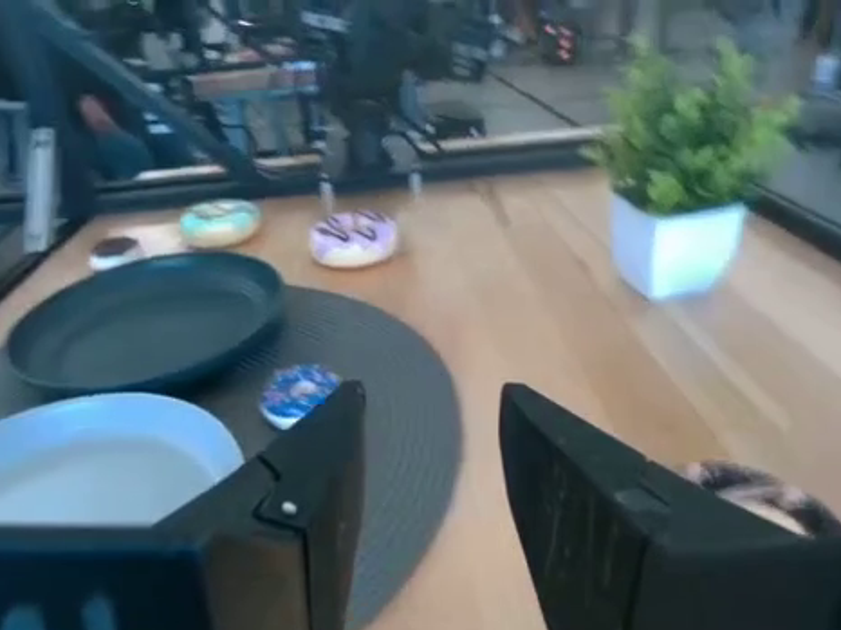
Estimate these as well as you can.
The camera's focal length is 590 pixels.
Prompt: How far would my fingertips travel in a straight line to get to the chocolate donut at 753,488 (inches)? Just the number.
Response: 8.1

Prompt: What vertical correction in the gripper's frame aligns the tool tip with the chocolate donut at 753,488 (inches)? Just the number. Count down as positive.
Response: 3.7

